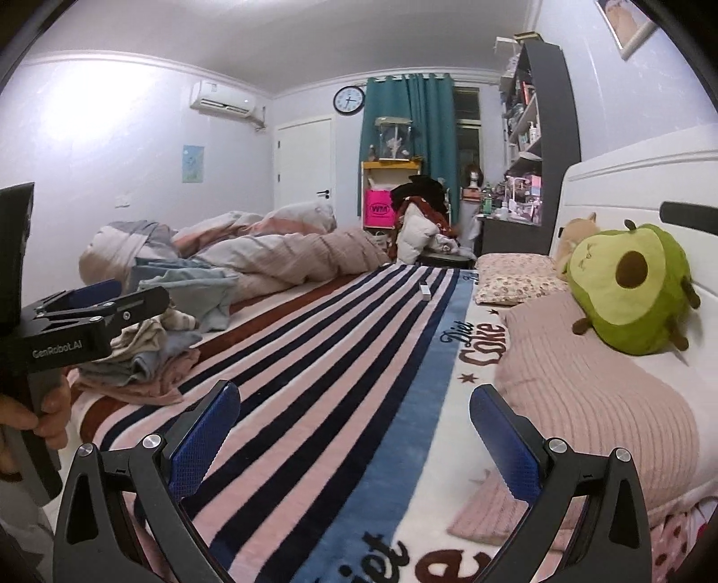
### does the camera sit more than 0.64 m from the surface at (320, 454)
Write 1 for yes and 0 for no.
0

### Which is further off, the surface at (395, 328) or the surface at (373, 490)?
the surface at (395, 328)

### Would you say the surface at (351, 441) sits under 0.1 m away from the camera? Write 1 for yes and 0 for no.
0

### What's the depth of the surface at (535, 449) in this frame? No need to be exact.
0.07 m

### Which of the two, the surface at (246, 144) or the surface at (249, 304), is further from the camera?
the surface at (246, 144)

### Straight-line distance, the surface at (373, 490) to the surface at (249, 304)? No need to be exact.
0.72 m

